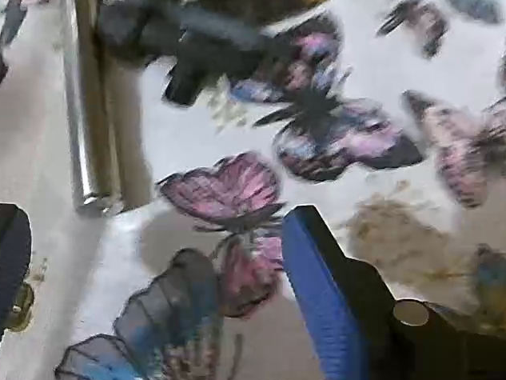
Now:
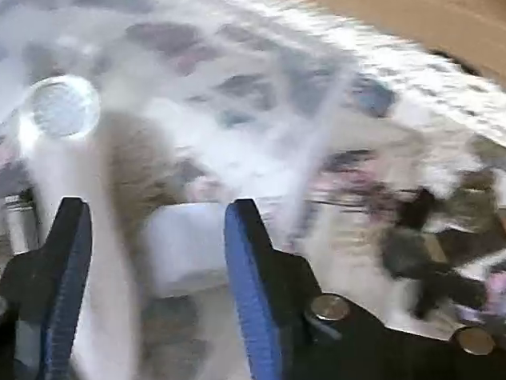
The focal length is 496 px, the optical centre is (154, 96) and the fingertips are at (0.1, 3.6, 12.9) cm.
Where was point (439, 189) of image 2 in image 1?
out of view
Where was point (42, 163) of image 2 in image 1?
out of view
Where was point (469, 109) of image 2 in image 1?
out of view
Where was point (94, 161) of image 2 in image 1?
out of view
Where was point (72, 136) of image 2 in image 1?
out of view
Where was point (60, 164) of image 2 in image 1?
out of view
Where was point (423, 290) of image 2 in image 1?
[182, 73]
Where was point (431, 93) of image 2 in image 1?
out of view
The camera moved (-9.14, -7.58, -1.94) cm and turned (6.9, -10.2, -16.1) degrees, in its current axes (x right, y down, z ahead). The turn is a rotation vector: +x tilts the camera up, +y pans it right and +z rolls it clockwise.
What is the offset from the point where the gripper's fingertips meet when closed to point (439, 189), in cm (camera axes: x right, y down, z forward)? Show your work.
In image 1: out of view, so can't triangulate
Depth by eye ≈ 24.6 cm
Right of the camera ≈ 16.3 cm
Down from the camera ≈ 5.3 cm
From the fingertips = (right, down, depth) - fingertips = (16.3, 5.3, 24.6) - (0.1, 3.6, 12.9) = (16.2, 1.7, 11.7) cm
If I closed now, would that point be between the fingertips? no
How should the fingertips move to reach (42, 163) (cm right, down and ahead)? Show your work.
In image 1: out of view, so can't triangulate
Depth by eye ≈ 20.5 cm
Right of the camera ≈ -4.8 cm
Down from the camera ≈ 2.9 cm
From the fingertips = (right, down, depth) - fingertips = (-4.8, 2.9, 20.5) - (0.1, 3.6, 12.9) = (-4.9, -0.7, 7.6) cm
If I closed now, would that point be between the fingertips? no
